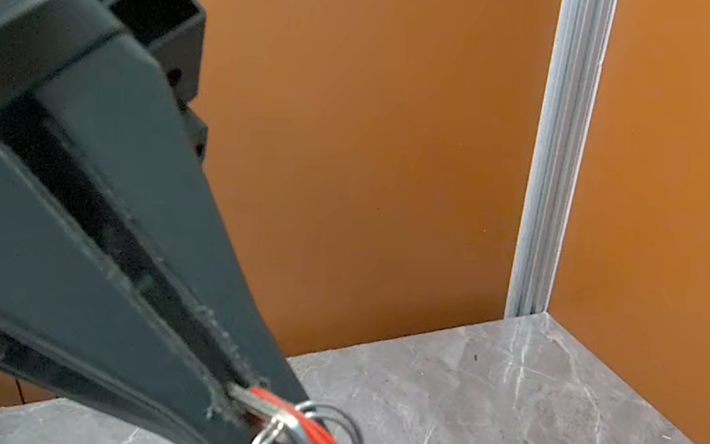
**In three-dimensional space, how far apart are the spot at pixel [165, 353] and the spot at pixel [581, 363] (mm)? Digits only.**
731

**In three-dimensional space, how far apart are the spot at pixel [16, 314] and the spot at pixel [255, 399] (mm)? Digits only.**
38

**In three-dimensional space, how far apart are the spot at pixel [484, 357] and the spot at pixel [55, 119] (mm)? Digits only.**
699

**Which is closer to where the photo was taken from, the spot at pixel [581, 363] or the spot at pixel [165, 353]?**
spot at pixel [165, 353]

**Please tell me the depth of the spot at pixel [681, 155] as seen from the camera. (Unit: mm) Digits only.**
624

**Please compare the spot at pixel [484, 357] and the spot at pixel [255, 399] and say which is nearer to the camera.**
spot at pixel [255, 399]

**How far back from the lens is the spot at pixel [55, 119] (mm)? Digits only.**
93

